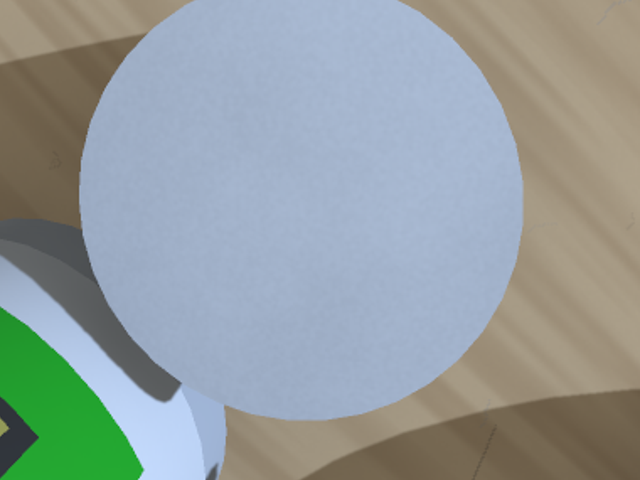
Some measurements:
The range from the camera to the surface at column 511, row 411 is eleven centimetres.
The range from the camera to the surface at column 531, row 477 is eleven centimetres.
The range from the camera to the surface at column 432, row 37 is seven centimetres.
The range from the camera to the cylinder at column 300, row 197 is eight centimetres.
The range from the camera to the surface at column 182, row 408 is ten centimetres.
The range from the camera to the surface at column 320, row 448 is twelve centimetres.
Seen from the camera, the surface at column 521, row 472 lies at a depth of eleven centimetres.
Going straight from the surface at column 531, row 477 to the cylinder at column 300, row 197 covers seven centimetres.
